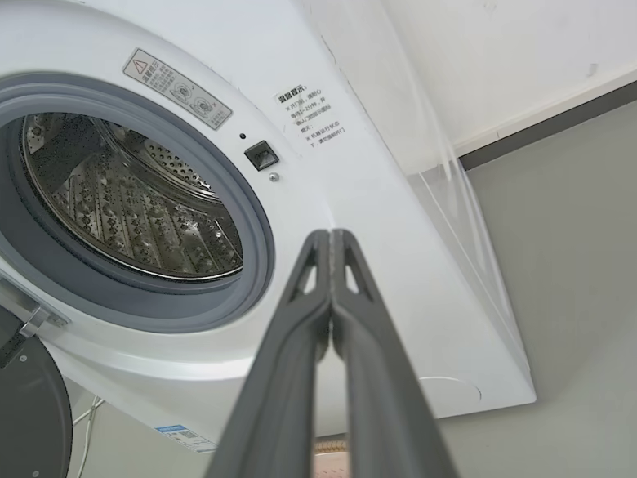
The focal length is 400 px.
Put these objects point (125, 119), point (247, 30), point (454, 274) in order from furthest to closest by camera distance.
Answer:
point (454, 274)
point (125, 119)
point (247, 30)

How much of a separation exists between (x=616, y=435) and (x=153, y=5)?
2.092ft

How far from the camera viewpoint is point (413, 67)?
76.7 centimetres

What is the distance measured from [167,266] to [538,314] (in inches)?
25.16

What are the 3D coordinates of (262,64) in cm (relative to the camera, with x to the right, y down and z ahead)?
(-3.8, -12.0, 26.9)

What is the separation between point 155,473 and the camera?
34.16 inches

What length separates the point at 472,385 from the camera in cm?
50.8

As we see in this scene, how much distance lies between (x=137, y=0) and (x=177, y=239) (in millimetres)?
607

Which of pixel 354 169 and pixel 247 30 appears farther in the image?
pixel 354 169

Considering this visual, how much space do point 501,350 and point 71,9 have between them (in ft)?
1.674

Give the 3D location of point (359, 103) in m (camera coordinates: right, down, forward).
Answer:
(0.029, -0.097, 0.282)

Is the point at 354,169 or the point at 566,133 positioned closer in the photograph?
the point at 354,169

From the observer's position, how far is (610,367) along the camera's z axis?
520mm

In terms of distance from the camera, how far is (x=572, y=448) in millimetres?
487

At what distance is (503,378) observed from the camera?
0.491 m

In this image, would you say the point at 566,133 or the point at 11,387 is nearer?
the point at 11,387

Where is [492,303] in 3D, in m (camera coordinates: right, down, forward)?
(0.202, 0.074, 0.467)

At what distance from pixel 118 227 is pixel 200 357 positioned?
0.328 metres

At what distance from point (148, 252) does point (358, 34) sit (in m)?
0.571

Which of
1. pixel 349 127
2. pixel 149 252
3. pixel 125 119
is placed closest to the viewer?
pixel 349 127

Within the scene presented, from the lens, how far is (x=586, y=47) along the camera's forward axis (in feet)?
2.497

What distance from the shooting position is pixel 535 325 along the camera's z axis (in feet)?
2.035

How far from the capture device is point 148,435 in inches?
38.26
